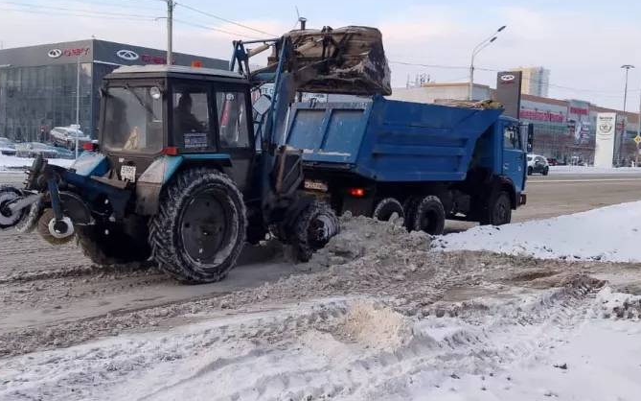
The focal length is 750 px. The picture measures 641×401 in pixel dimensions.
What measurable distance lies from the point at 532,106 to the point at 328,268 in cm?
7489

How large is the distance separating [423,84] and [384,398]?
72.6 metres

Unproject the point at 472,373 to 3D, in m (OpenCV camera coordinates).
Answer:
(1.04, 1.19, 5.15)

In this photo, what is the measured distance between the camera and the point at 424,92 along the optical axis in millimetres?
66043

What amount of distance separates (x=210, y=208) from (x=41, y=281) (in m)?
1.97

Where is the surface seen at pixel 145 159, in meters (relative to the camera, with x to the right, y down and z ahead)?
(-1.91, -0.44, 8.04)

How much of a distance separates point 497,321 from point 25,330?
403cm

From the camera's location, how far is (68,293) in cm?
736

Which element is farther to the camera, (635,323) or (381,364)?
(635,323)

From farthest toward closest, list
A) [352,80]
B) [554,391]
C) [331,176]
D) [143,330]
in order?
[331,176], [352,80], [143,330], [554,391]

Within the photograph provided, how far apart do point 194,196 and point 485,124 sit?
7540 millimetres

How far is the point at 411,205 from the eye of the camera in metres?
12.9

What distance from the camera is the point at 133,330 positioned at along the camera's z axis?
5.99 m

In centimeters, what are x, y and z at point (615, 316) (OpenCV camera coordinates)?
(275, 108, 710)

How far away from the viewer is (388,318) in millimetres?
5980

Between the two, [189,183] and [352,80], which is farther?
[352,80]

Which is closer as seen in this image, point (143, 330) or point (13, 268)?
point (143, 330)

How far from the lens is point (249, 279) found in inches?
333

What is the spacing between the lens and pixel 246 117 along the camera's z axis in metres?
8.72

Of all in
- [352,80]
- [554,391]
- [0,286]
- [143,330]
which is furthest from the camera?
[352,80]

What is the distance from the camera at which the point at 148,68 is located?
8082 mm

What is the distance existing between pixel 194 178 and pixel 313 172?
15.3ft

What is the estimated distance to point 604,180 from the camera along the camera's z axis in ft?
125
